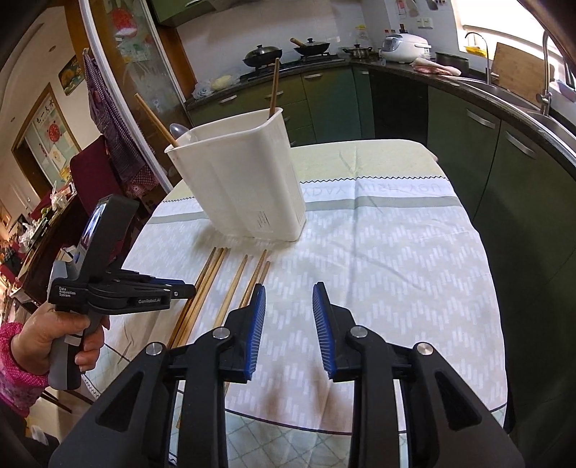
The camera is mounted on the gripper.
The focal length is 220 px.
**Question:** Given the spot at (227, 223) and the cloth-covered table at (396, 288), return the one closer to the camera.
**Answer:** the cloth-covered table at (396, 288)

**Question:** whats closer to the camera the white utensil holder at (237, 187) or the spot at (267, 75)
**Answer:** the white utensil holder at (237, 187)

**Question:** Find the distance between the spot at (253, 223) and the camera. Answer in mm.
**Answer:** 285 millimetres

